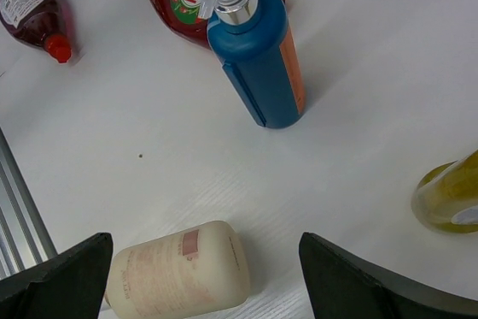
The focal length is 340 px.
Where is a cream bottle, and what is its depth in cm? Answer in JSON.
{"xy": [189, 273], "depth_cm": 26.7}
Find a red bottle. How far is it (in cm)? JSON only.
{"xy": [29, 12], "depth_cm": 45.7}
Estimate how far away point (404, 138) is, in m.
0.298
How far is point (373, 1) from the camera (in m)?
0.331
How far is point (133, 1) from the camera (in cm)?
45.1
